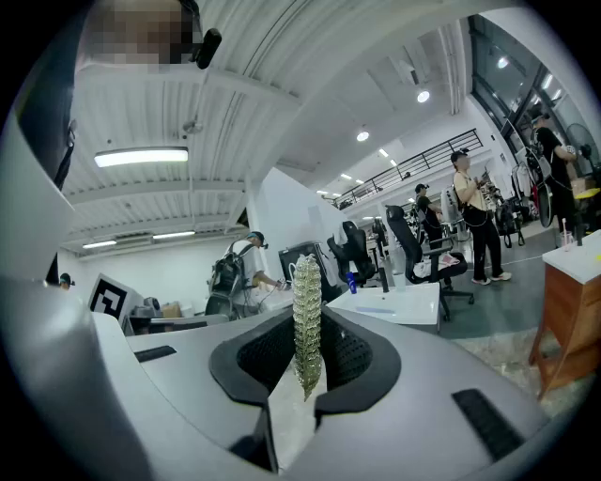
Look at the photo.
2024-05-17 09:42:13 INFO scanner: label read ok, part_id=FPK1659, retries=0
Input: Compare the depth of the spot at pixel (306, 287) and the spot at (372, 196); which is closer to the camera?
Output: the spot at pixel (306, 287)
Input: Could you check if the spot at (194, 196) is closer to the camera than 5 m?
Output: yep
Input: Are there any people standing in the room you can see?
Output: Yes, there are.
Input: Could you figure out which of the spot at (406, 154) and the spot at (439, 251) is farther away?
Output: the spot at (406, 154)
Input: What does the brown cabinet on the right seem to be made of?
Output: It seems to be made of wood.
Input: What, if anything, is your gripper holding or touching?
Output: It seems to be holding a long, ridged, shiny greenish-gold object that tapers at the bottom.
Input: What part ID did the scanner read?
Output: FPK1659
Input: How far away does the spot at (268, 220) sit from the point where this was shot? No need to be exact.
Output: 2.4 m
